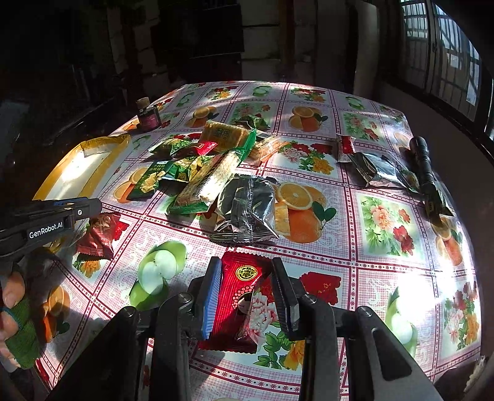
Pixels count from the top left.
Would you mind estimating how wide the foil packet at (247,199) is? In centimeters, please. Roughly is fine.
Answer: about 6 centimetres
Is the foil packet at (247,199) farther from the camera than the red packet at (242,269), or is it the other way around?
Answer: the foil packet
